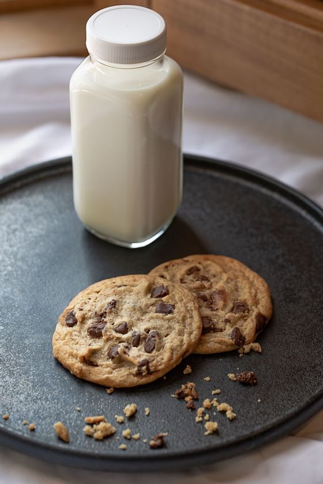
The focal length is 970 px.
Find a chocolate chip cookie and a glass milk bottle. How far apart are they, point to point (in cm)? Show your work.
Chocolate chip cookie: pixel (127, 330), depth ~ 51.8 cm
Glass milk bottle: pixel (127, 128), depth ~ 53.8 cm
Difference in the image plane ~ 11.0 cm
Depth difference = 53.8 - 51.8 = 2.0 cm
Total distance = sqrt(difference in the image plane**2 + depth difference**2) = sqrt(11.0**2 + 2.0**2) = 11.2 cm
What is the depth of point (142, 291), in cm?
54.0
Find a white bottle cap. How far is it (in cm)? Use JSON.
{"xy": [126, 34], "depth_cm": 52.3}
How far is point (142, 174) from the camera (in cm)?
55.7
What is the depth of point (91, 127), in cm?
54.8
